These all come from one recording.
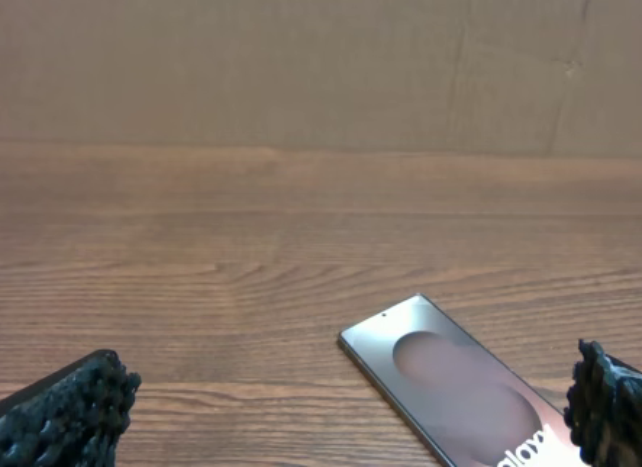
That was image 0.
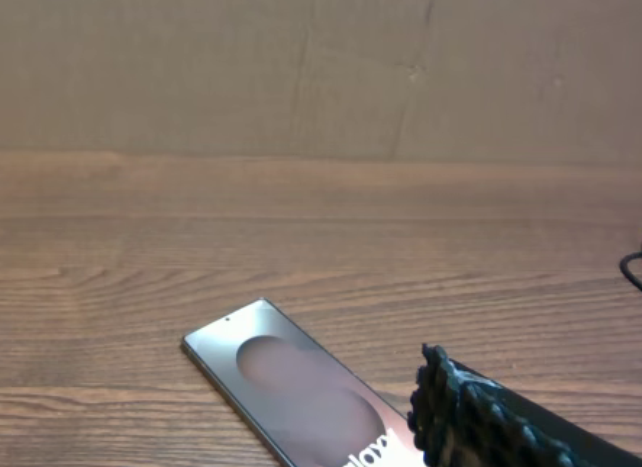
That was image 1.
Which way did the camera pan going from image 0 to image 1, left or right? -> right
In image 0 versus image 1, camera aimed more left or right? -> left
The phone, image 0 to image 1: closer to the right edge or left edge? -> left edge
